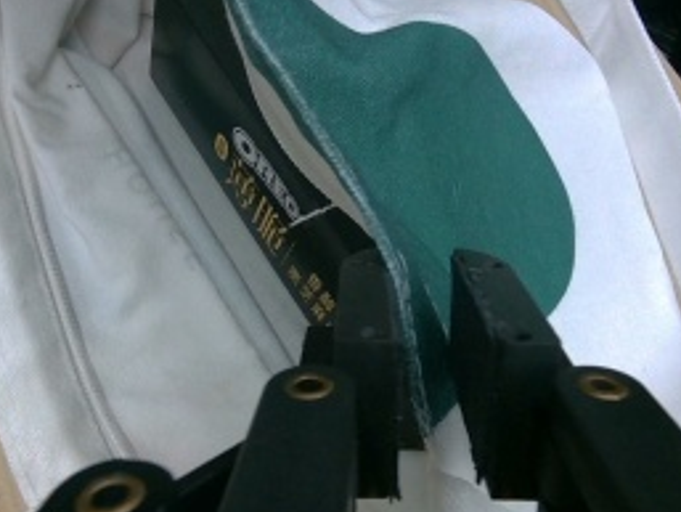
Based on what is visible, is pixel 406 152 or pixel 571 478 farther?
pixel 406 152

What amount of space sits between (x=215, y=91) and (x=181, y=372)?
9.7 cm

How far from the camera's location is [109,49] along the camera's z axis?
0.24 meters

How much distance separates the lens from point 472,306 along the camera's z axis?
0.286 ft

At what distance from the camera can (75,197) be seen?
0.632 ft

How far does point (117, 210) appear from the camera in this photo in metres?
0.20

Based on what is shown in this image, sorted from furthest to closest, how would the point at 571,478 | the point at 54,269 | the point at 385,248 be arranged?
the point at 54,269 > the point at 385,248 > the point at 571,478

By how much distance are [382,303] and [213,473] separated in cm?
3.5

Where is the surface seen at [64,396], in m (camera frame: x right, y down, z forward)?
(-0.076, 0.039, 0.163)

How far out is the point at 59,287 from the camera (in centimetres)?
18.0

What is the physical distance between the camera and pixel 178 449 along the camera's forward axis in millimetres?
170

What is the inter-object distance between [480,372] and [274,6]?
88mm

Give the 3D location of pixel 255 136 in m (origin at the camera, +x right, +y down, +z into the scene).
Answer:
(-0.028, -0.040, 0.195)

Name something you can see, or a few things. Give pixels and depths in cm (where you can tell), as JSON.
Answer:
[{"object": "bag", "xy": [446, 112]}, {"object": "black box", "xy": [247, 192], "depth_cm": 21.7}]

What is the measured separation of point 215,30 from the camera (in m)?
0.20

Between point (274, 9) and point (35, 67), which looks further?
point (35, 67)

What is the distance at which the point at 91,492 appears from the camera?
0.192 ft

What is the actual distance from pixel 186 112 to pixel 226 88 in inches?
1.56
